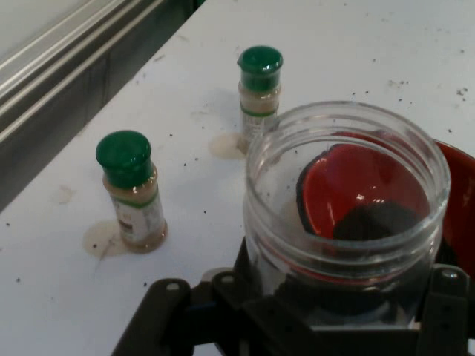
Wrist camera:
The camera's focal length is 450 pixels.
**Give me the width of the jar located at column 122, row 152, please. [mm] Digits only.**
32

**How far is the jar located at column 122, row 152 from where the picture was taken (mm)? Digits only.**
294

